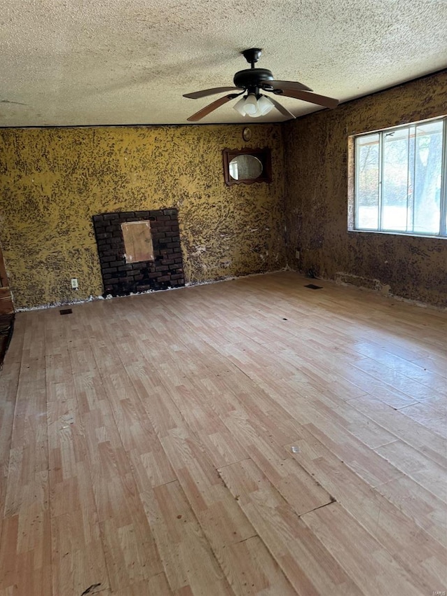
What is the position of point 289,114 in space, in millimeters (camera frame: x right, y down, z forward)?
(555, -1540, 3143)

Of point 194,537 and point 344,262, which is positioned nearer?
point 194,537

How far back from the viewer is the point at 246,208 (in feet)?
19.5

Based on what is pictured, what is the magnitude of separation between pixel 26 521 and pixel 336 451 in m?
1.49

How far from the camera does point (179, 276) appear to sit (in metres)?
5.76

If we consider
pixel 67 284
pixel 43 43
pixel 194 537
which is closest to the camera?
pixel 194 537

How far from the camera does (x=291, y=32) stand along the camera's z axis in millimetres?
2379

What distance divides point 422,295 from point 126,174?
4.07m

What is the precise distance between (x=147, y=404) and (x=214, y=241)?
3.72 meters

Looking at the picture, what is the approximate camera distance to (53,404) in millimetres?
2635

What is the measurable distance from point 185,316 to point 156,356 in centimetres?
114

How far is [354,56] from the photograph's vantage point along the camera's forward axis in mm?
2910

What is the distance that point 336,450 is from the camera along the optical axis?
6.40 ft

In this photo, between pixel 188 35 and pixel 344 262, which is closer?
pixel 188 35

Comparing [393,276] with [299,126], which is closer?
[393,276]

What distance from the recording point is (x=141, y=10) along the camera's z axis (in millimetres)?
1957

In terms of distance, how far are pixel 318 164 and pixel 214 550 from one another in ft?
16.3

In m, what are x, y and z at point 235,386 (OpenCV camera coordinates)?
(0.09, 0.64, 2.68)

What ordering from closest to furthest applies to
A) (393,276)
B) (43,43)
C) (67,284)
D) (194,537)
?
1. (194,537)
2. (43,43)
3. (393,276)
4. (67,284)

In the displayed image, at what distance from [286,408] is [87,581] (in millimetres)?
1380

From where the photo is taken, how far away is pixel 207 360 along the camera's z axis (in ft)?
10.3

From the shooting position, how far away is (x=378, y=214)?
4512 mm

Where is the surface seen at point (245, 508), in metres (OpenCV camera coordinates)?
(0.10, 0.92, 1.64)
